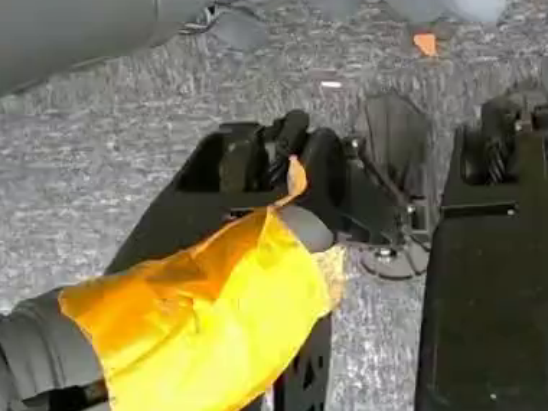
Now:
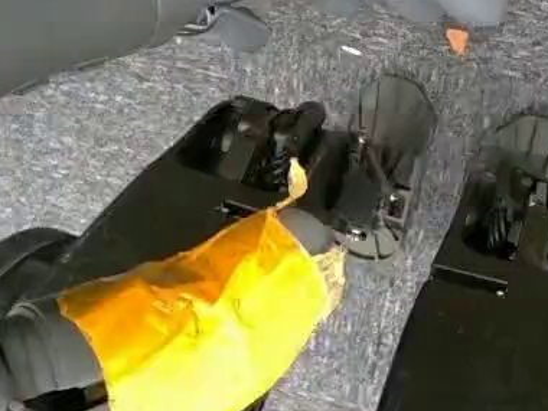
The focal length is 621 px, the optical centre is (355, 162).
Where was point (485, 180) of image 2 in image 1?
[471, 128]
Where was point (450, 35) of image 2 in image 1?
[418, 41]
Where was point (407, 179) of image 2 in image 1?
[420, 189]
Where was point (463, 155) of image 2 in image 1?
hidden
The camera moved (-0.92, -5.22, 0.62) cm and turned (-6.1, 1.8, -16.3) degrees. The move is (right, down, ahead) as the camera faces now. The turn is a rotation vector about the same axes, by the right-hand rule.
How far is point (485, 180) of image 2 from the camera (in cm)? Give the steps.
In image 1: (471, 128)
Lens distortion: small
With the camera's turn undone = (471, 128) rotated by (6.1, -1.8, 16.3) degrees = (466, 94)
Shift in y = 94 − 180 = -86 px
Pixels from centre = 94 − 162 = -68 px
Depth = (focal length × move down − pixels from centre × move ahead) ÷ shift = (621 × (-5.22) − (-68) × 0.62) ÷ (-86) = (-3241.62 − (-42.16)) ÷ (-86) = -3199.46 ÷ (-86) = 37.2 cm
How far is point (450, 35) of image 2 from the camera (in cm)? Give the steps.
In image 1: (418, 41)
Lens distortion: small
With the camera's turn undone = (418, 41) rotated by (6.1, -1.8, 16.3) degrees = (441, -7)
Shift in y = -7 − 35 = -42 px
Pixels from centre = -7 − 162 = -169 px
Depth = (focal length × move down − pixels from centre × move ahead) ÷ shift = (621 × (-5.22) − (-169) × 0.62) ÷ (-42) = (-3241.62 − (-104.78)) ÷ (-42) = -3136.84 ÷ (-42) = 74.7 cm
